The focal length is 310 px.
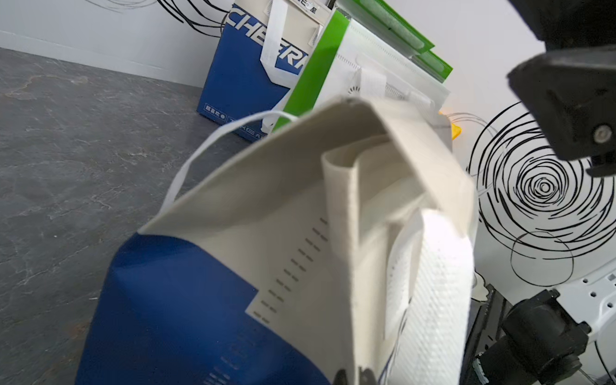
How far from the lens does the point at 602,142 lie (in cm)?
12.3

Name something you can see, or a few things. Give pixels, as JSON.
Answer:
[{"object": "bag", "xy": [208, 334]}]

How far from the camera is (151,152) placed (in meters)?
0.47

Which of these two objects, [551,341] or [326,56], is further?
[551,341]

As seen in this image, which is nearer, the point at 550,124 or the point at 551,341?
the point at 550,124

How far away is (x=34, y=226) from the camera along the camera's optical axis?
1.020 feet

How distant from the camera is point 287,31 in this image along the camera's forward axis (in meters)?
0.55

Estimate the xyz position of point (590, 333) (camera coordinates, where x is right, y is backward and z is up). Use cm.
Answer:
(33.2, -31.4, -15.6)

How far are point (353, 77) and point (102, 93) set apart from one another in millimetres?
428

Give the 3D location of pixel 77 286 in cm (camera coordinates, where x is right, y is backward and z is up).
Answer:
(-18.7, -28.5, -7.4)

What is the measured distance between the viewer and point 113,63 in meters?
0.63

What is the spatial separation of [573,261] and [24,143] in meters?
0.90

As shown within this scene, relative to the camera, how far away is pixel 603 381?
1.786 feet

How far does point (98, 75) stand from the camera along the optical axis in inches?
22.04

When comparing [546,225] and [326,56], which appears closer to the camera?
[326,56]

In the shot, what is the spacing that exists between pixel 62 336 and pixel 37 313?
0.03m

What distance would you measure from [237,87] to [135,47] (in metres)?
0.21

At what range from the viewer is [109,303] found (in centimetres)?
11.8
